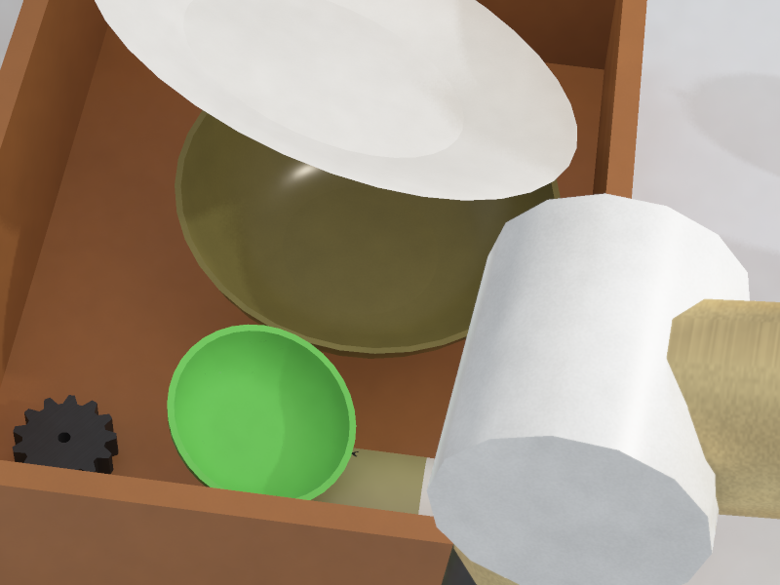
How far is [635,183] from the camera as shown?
3.745 ft

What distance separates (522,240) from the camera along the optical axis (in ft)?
1.893

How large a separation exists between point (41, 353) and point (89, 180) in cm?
11.3

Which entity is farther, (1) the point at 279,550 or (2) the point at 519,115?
(2) the point at 519,115

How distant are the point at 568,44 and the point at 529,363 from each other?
0.656 m

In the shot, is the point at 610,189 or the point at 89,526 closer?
the point at 89,526

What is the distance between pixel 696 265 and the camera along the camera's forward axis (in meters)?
0.565

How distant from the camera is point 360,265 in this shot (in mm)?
1059

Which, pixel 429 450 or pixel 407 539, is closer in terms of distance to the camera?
pixel 407 539

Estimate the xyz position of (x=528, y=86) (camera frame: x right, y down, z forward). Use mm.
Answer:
(69, -102, 1061)

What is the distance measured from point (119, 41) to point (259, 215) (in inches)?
7.04

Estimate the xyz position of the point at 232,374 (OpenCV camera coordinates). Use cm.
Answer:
(-7.0, 3.6, 95.2)

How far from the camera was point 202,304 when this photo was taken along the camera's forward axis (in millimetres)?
1077

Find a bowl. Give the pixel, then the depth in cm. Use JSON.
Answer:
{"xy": [260, 413], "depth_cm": 95.1}

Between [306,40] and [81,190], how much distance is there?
0.536 feet

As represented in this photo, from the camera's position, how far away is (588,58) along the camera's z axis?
1183mm

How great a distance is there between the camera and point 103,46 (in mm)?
1185

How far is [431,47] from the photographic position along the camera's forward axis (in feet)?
3.528
